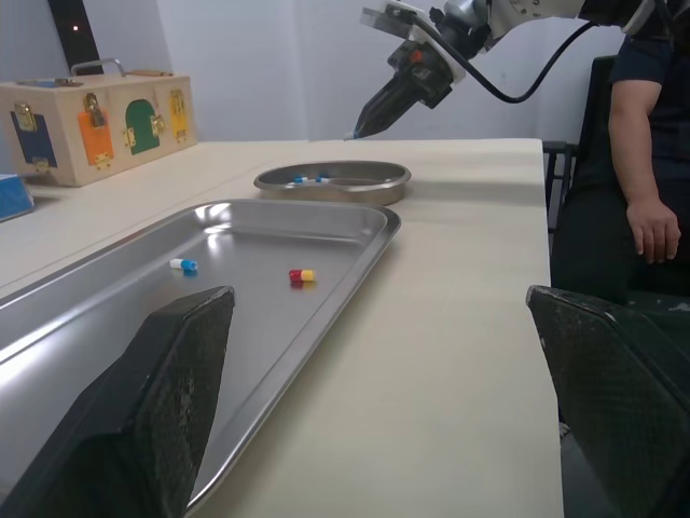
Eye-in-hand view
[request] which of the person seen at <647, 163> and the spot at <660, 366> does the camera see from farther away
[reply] The person seen at <647, 163> is the more distant one.
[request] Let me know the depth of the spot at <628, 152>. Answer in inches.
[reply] The spot at <628, 152> sits about 35.2 inches away.
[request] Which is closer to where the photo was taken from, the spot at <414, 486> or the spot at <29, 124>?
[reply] Looks like the spot at <414, 486>.
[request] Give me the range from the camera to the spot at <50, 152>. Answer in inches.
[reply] 22.7 inches.
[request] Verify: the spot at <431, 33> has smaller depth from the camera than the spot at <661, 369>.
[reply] No.
